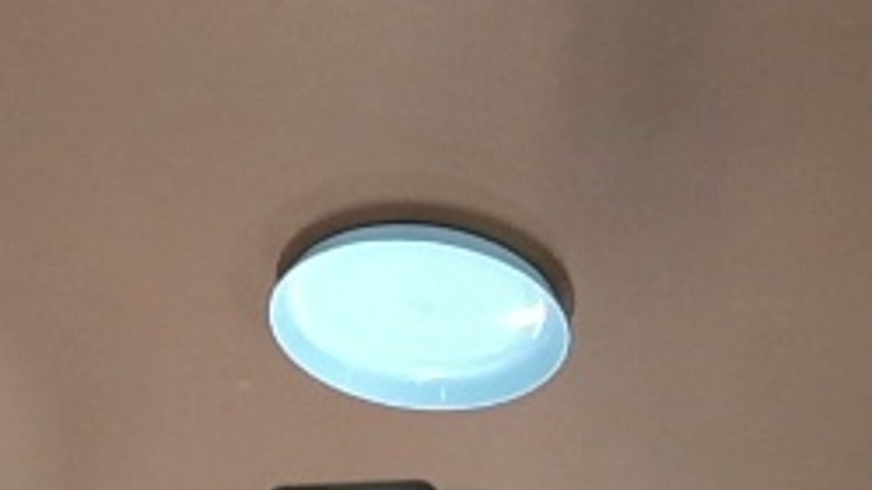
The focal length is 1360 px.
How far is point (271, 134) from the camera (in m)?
0.740
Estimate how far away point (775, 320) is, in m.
0.814
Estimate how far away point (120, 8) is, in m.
0.682
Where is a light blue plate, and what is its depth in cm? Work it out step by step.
Pixel: (404, 313)
Edge pixels: (271, 316), (565, 316)
Apparent size = 565 - 271 = 294 px
True size ≈ 18.3 cm
Distance from the camera = focal length · true size / apparent size = 1360 · 18.3 / 294 = 84.7 cm
